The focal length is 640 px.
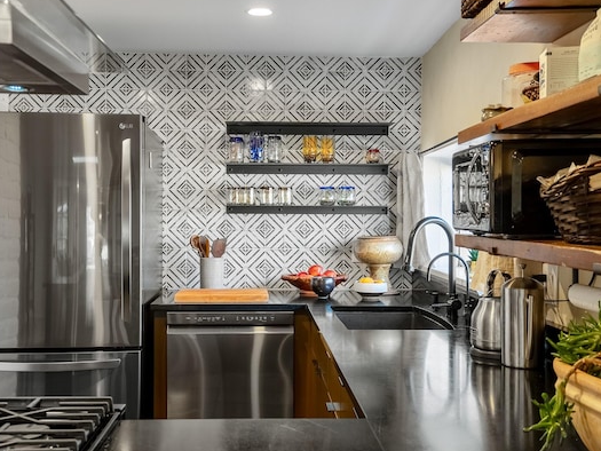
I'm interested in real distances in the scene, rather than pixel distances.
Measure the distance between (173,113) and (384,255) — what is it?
63.3 inches

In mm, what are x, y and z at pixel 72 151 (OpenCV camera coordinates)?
(-1141, -370, 3168)

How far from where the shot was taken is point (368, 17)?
132 inches

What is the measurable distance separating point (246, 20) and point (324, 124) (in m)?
0.91

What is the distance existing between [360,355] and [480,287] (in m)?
0.83

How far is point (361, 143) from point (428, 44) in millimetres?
748

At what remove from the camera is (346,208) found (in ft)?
13.5

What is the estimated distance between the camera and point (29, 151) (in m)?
3.15

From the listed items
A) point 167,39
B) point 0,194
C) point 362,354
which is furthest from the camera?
point 167,39

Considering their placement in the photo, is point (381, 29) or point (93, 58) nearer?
point (93, 58)

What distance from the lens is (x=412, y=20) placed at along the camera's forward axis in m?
3.38

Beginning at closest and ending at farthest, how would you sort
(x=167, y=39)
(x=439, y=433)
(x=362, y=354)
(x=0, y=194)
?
(x=439, y=433)
(x=362, y=354)
(x=0, y=194)
(x=167, y=39)

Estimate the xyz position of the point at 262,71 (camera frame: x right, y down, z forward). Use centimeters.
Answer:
(-24, -99, 413)

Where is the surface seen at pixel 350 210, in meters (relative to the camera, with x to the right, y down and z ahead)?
(0.32, -0.10, 4.14)

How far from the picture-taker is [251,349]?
3389 mm

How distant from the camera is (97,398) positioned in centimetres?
147

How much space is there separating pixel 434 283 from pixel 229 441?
2.65 metres

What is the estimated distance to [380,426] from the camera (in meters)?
1.34

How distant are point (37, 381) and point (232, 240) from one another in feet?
4.87

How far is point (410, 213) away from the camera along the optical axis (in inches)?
157

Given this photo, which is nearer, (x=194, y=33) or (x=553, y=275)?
(x=553, y=275)

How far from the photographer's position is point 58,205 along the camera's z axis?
10.4ft

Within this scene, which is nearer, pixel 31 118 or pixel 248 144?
pixel 31 118
